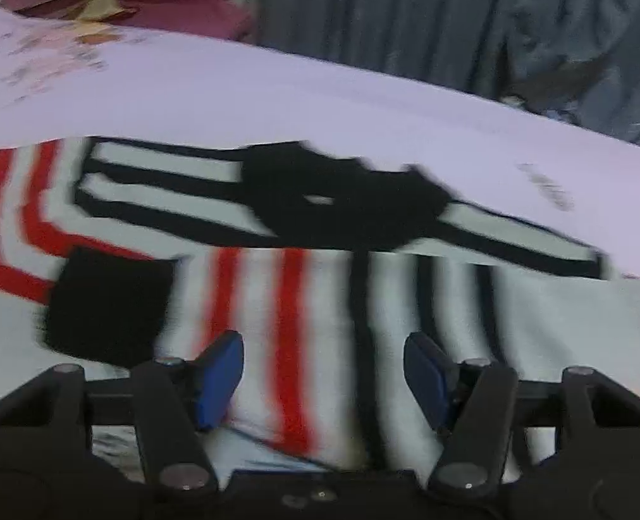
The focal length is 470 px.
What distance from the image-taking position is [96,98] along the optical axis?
1.268 feet

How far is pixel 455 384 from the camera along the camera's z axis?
0.09m

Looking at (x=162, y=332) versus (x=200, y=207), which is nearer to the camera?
(x=162, y=332)

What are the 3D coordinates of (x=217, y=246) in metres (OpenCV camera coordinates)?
(-0.062, -0.008, 0.277)

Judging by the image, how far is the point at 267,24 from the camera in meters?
1.42

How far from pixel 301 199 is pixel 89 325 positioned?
0.16 meters

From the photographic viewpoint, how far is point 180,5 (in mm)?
1390

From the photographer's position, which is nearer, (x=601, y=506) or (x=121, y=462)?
(x=601, y=506)

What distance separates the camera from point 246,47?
49.5 cm

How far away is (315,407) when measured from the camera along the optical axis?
20.9 cm

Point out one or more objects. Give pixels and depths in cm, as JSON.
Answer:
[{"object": "bedsheet", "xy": [336, 99], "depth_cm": 42.0}, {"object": "cuff", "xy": [109, 307], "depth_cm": 23.0}]

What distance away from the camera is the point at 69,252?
9.91 inches

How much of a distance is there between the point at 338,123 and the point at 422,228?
13.8 centimetres

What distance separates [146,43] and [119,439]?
46.2cm

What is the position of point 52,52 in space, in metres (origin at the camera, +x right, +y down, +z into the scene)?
(-0.315, -0.236, 0.444)

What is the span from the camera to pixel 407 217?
30.9cm

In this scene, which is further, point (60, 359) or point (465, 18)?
point (465, 18)

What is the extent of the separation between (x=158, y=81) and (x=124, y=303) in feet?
0.90
